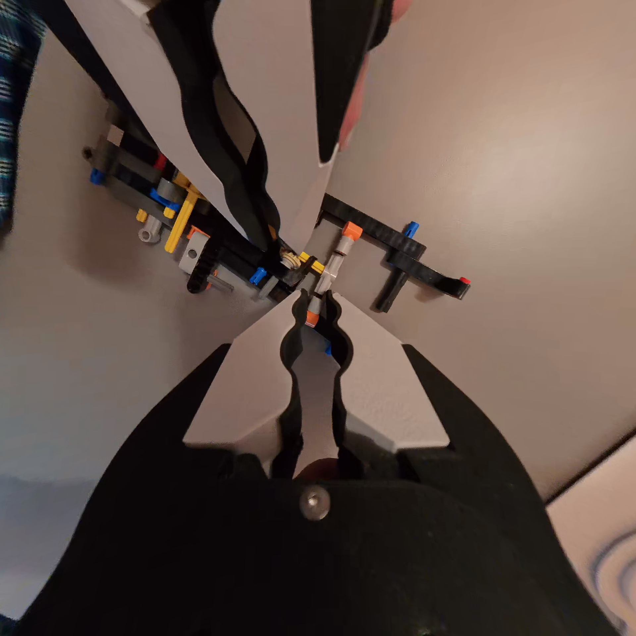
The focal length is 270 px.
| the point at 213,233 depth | 14.6 cm. |
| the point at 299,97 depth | 6.8 cm. |
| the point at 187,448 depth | 6.2 cm. |
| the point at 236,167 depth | 10.5 cm. |
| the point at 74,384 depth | 20.3 cm. |
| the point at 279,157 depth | 8.5 cm. |
